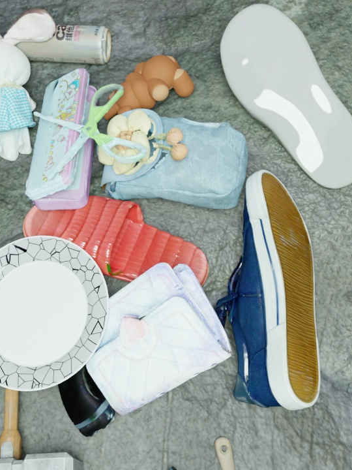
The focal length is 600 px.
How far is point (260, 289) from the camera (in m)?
0.673
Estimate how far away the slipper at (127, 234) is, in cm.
76.3
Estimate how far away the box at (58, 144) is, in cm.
80.2
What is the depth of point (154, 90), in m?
0.806
